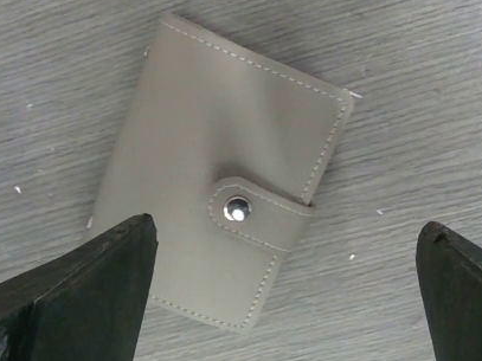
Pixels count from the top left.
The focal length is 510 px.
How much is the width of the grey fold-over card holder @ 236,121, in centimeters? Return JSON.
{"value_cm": 8.2}
